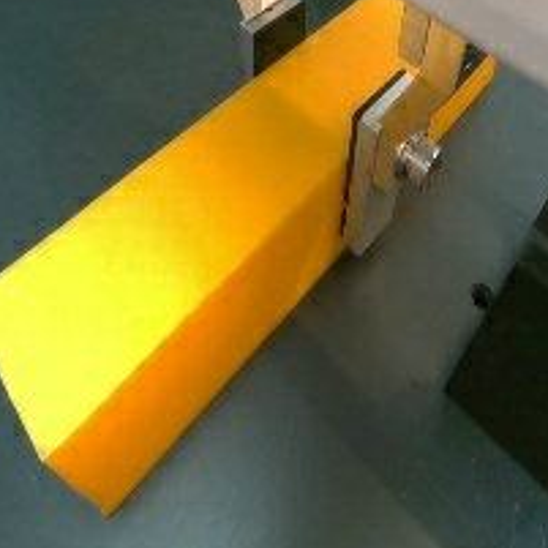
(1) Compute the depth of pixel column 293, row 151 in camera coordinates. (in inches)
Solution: 4.5 inches.
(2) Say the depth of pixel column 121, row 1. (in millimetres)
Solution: 218 millimetres.
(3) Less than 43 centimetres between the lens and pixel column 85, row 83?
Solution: Yes.
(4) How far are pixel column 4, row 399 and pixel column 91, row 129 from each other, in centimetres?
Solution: 8.7 centimetres.
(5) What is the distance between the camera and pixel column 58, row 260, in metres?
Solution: 0.099 metres.
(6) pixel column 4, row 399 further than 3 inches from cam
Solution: Yes.
